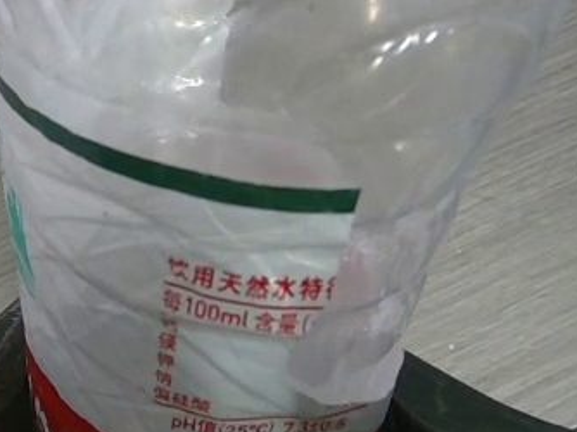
The camera sees the surface at 517,401 at a depth of 30.6 centimeters.
The segment joining the surface at 292,258 and the surface at 230,424 has a length of 2.1 centimeters.
Measured from the camera, the surface at 194,127 is 6.3 centimeters away.
The surface at 204,69 is at a depth of 6.4 centimeters.
